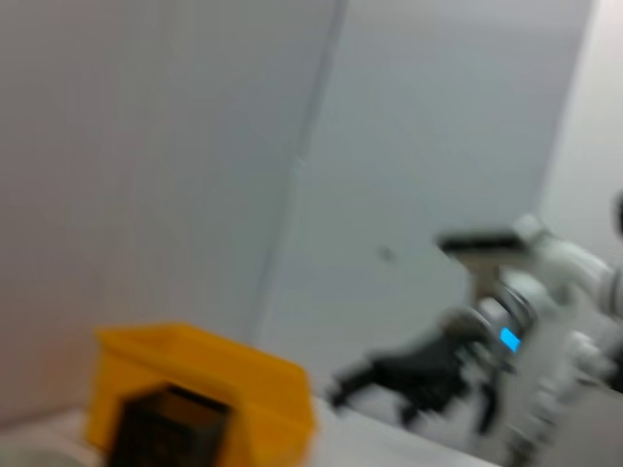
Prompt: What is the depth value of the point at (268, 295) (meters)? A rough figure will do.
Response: approximately 1.05 meters

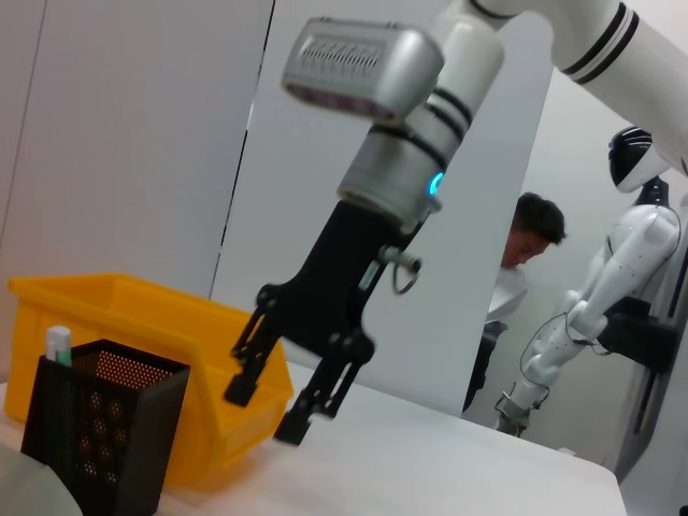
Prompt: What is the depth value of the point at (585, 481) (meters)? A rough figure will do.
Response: approximately 0.74 meters

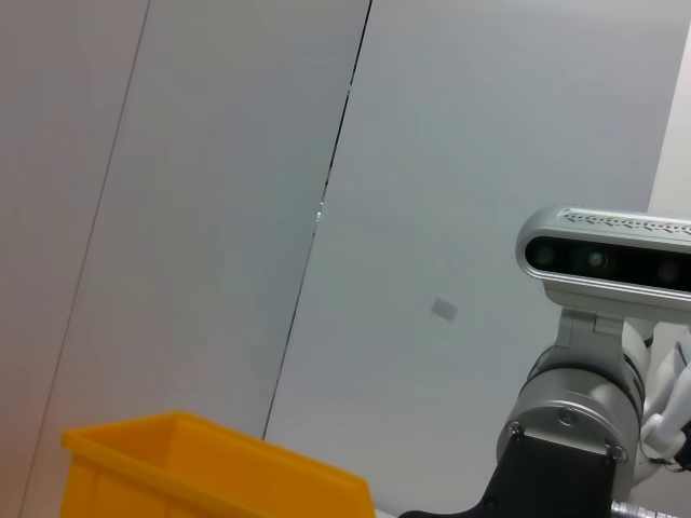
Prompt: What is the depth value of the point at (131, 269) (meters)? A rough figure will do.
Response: approximately 0.57 meters

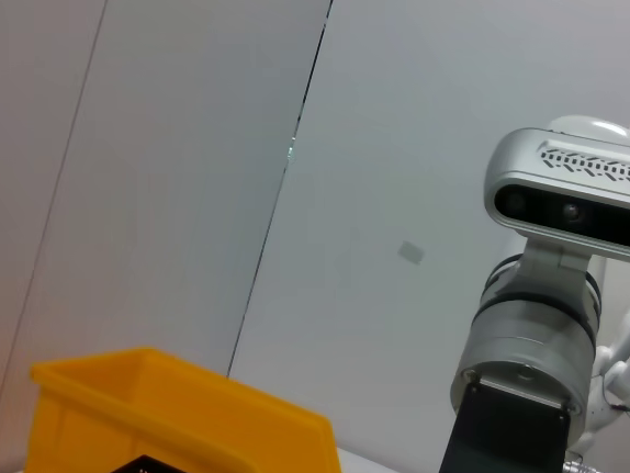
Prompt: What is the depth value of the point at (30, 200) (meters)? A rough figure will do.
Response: approximately 0.51 meters

